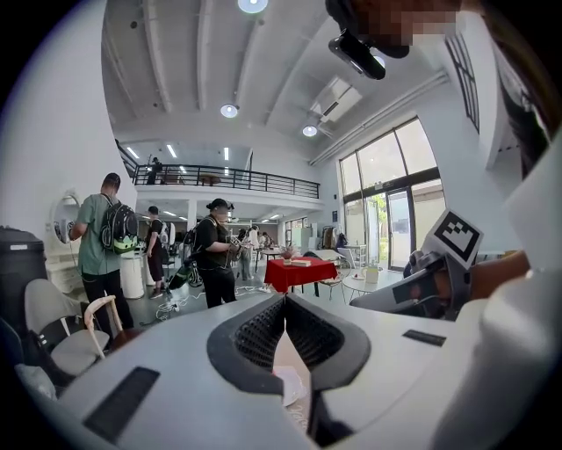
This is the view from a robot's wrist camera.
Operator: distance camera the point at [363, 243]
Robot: Looks like 4.32 meters.
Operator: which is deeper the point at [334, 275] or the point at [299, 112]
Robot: Probably the point at [299, 112].
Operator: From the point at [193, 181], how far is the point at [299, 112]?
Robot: It comes to 4.89 meters.
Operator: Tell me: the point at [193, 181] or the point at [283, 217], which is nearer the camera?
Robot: The point at [193, 181] is the nearer one.
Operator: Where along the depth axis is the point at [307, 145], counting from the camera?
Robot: It's roughly 5.90 meters from the lens.
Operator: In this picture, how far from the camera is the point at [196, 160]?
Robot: It's roughly 5.83 meters from the lens.
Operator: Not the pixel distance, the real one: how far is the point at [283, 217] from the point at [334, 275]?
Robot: roughly 5.79 meters
